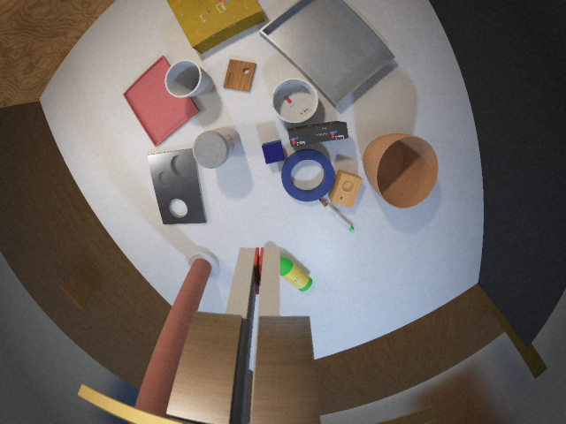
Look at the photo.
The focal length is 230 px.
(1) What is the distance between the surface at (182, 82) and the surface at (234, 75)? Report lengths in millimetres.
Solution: around 107 mm
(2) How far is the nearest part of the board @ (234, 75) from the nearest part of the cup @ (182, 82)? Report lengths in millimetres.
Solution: around 25 mm
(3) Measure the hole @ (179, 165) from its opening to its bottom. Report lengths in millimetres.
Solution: around 10 mm
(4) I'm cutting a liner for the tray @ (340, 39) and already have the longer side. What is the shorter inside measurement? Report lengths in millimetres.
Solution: around 173 mm
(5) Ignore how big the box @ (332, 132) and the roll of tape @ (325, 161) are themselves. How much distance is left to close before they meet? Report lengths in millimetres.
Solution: around 20 mm
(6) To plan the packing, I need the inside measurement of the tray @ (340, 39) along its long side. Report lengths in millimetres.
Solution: around 212 mm
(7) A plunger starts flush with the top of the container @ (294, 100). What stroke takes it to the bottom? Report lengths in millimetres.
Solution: around 47 mm
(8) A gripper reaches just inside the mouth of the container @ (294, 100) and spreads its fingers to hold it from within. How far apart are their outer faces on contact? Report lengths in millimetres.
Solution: around 81 mm
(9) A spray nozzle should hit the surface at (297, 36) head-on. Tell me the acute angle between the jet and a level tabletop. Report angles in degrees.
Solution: around 90°
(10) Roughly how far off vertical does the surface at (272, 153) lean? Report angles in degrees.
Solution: around 90°
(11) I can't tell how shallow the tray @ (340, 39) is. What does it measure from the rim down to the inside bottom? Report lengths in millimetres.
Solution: around 28 mm
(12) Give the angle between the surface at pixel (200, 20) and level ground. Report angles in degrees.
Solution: around 0°
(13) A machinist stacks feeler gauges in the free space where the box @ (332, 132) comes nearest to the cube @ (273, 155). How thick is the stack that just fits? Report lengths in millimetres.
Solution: around 18 mm
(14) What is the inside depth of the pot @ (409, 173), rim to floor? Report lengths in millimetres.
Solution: around 119 mm
